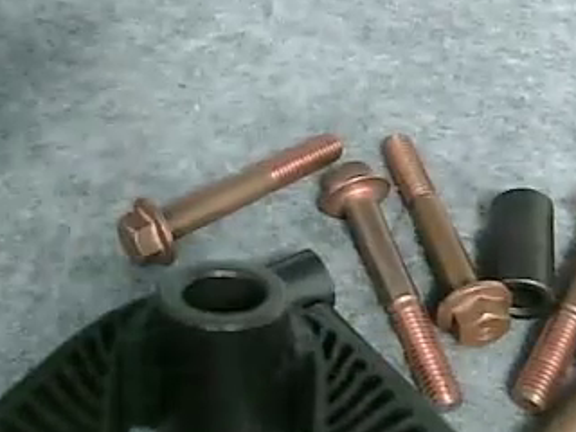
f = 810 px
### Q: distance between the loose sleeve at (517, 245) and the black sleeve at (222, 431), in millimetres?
127 millimetres

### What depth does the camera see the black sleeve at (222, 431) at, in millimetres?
118 millimetres

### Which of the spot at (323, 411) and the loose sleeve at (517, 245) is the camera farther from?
the loose sleeve at (517, 245)

